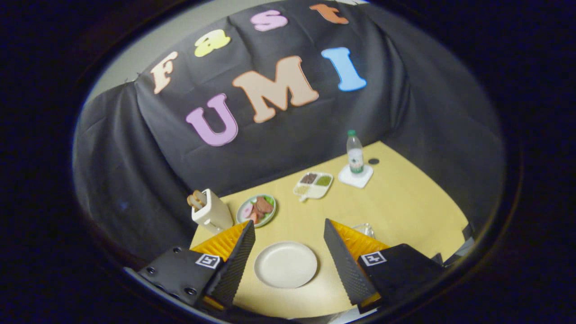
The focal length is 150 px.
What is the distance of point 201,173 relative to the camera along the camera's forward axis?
83.9 centimetres

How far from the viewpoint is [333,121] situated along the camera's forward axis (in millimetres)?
688

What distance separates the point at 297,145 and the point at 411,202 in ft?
2.001

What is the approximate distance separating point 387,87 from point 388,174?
1.745 feet

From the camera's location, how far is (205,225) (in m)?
0.503

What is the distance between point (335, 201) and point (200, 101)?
827mm

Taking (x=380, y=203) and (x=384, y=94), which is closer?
(x=380, y=203)

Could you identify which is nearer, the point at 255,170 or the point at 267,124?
the point at 267,124

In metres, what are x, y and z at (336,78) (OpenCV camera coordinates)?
(0.218, -0.489, 0.550)

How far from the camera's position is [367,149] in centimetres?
74.1

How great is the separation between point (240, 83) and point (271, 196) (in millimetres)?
616

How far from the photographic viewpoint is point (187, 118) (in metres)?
0.617

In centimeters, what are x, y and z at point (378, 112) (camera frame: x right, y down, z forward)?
(47.3, -34.3, 64.5)

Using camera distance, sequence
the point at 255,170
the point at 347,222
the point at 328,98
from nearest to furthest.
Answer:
1. the point at 347,222
2. the point at 328,98
3. the point at 255,170

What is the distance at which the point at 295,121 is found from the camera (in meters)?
0.684

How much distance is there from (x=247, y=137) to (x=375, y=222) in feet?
2.323

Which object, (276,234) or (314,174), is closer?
(276,234)

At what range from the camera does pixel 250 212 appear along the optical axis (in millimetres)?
601

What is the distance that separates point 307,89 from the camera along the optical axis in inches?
23.15

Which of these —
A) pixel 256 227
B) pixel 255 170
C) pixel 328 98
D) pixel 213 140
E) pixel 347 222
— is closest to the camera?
pixel 347 222

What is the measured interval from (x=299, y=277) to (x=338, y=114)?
0.782 m

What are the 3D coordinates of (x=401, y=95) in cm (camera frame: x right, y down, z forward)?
(62.2, -46.8, 55.3)

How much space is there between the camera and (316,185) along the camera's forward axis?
628mm
